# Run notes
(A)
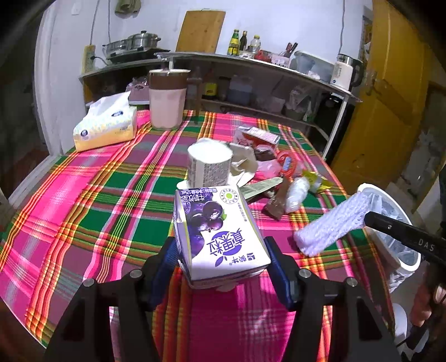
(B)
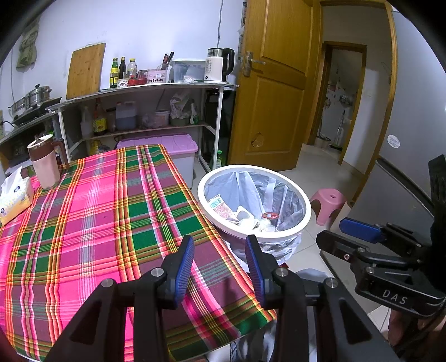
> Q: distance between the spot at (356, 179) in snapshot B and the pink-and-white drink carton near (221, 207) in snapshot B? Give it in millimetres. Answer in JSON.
{"value_mm": 2367}
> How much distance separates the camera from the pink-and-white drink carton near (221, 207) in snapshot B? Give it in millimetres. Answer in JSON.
{"value_mm": 336}
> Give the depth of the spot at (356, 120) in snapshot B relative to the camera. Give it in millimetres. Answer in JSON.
{"value_mm": 1659}
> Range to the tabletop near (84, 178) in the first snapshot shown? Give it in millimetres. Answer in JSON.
{"value_mm": 204}
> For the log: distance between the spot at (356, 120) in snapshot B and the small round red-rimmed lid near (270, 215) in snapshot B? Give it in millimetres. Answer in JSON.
{"value_mm": 2396}
